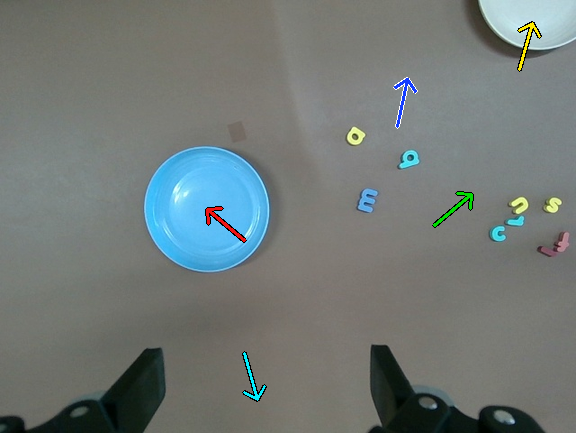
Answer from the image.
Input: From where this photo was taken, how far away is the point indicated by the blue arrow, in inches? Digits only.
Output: 21.7
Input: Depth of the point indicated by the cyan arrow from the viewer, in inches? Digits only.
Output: 24.0
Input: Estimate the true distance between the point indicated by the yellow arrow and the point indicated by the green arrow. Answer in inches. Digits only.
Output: 10.8
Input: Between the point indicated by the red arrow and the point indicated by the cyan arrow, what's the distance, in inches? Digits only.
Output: 13.5
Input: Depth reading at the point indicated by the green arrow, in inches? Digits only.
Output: 22.4
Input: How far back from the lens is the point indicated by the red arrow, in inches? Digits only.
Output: 22.4
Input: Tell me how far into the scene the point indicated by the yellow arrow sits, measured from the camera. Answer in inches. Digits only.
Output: 21.2
